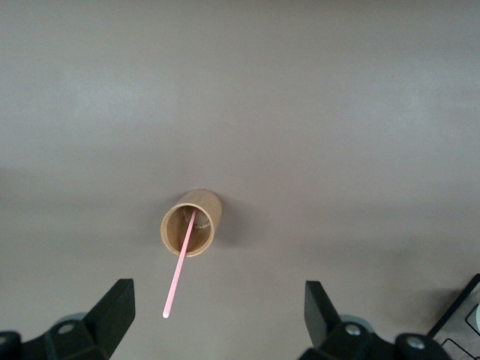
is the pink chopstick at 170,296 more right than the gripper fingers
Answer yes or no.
No
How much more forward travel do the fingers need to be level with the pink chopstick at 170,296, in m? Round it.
Approximately 0.19 metres
